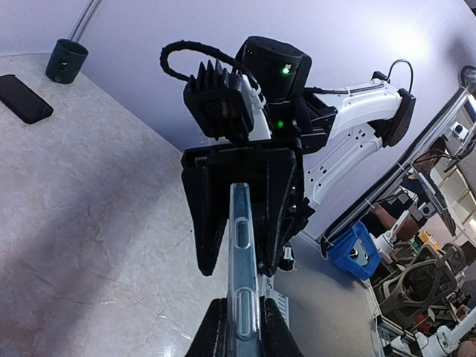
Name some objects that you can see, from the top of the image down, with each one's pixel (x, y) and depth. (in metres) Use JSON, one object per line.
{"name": "dark green cup", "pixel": [67, 58], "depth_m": 0.450}
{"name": "blue plastic bin", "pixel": [338, 253], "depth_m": 0.741}
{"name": "black office chair", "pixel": [430, 277], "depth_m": 1.664}

